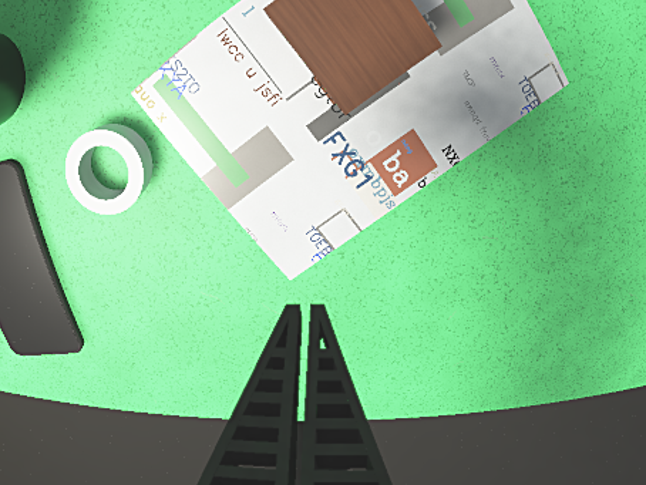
Which way, and how far, should the hand shift sideways to be centered on the book?
(1) right: 4 centimeters
(2) left: 4 centimeters
(1)
Distance, please: fingertips to the phone.
(1) 25 centimeters
(2) 12 centimeters
(1)
How far should you strafe to line up with the roll of tape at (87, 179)?
(1) right: 14 centimeters
(2) left: 14 centimeters
(2)
